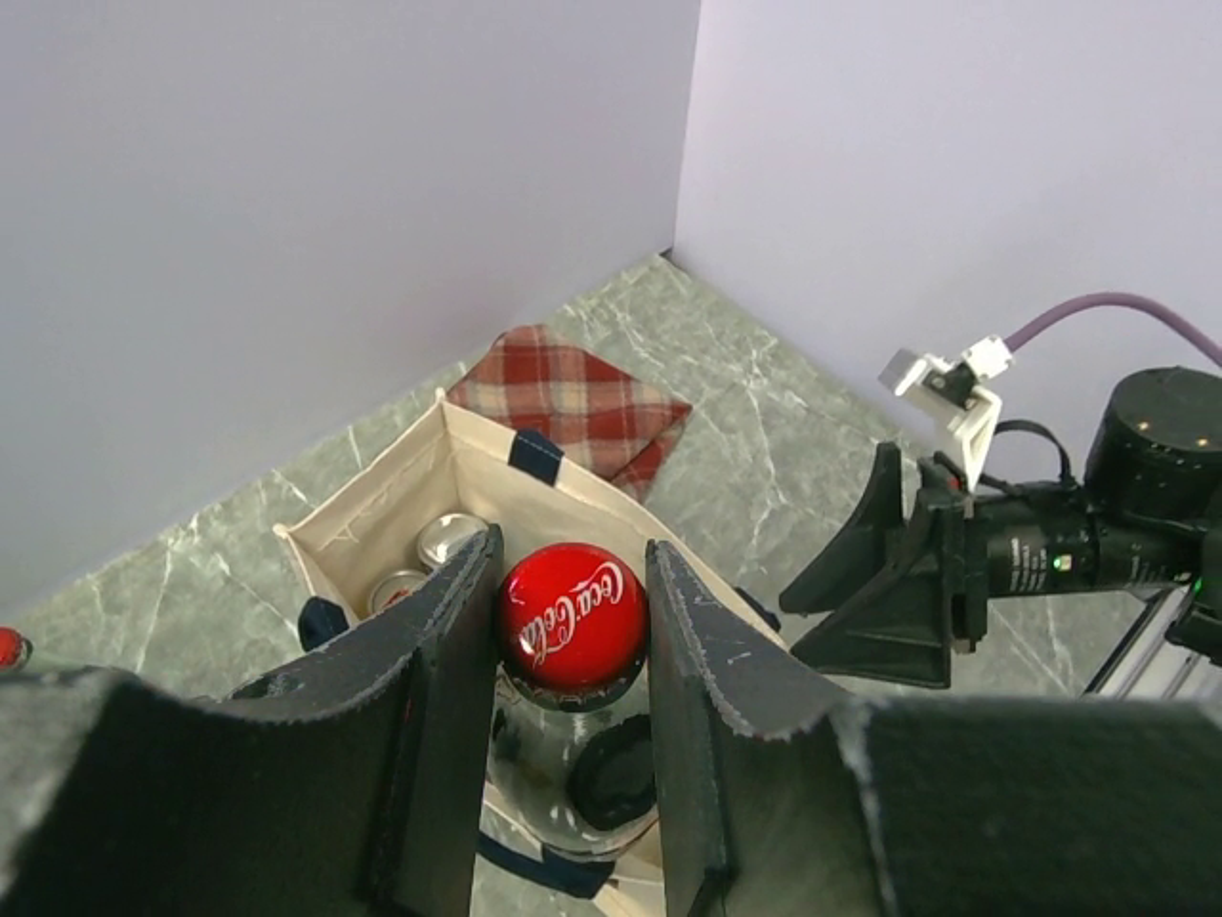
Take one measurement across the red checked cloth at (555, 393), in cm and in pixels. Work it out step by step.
Actual span ≈ 22.9 cm
Opposite edges: (486, 357), (667, 453)
Apparent span = √((667 − 486)² + (453 − 357)²) = 205 px
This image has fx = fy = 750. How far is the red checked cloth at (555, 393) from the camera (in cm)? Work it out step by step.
Distance = focal length × actual span ÷ apparent span = 750 × 22.9 ÷ 205 = 83.8 cm
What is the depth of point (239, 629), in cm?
68.7
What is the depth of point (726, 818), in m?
0.031
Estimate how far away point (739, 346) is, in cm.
92.9
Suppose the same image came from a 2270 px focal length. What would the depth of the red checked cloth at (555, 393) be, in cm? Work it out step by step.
Distance = focal length × actual span ÷ apparent span = 2270 × 22.9 ÷ 205 = 253.6 cm
